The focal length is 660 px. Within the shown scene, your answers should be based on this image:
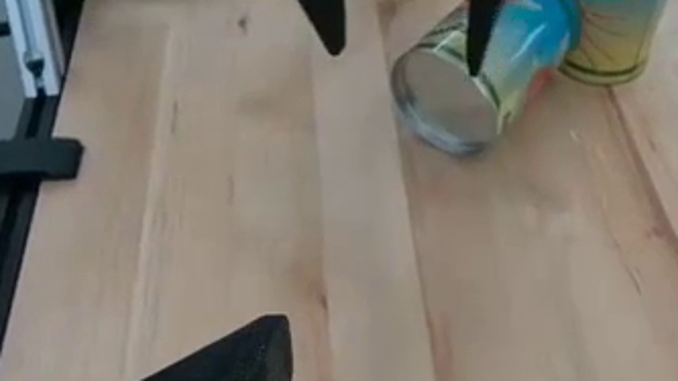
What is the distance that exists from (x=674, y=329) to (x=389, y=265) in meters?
0.143

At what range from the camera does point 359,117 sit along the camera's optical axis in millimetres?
400

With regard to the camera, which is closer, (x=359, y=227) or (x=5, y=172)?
(x=359, y=227)

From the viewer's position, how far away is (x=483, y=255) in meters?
0.331

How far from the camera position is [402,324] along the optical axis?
0.312 metres

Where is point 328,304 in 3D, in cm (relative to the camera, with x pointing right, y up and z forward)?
(-0.4, -5.5, 32.4)

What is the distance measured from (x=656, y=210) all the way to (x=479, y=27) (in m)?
0.149

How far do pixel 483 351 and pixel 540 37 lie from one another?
17.1 centimetres

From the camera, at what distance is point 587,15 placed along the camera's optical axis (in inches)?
14.35

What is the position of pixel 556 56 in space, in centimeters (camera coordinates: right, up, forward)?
(12.2, 7.6, 36.2)

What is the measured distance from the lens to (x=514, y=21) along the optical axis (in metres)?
0.350

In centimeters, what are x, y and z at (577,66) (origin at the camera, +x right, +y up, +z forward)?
(14.6, 7.7, 39.3)

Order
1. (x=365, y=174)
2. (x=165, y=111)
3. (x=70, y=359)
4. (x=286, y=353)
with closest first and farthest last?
(x=286, y=353), (x=70, y=359), (x=365, y=174), (x=165, y=111)

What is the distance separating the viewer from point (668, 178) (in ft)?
1.142

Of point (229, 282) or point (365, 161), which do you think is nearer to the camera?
point (229, 282)

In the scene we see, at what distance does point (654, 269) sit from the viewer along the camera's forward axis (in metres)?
0.313

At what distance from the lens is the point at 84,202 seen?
0.381 metres

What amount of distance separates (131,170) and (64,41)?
12.2cm

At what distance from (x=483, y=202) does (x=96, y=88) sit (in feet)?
0.807

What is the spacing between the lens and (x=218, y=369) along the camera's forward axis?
8.6cm

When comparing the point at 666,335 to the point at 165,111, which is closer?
the point at 666,335

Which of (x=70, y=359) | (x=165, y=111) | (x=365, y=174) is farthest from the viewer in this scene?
(x=165, y=111)

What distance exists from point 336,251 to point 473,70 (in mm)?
114
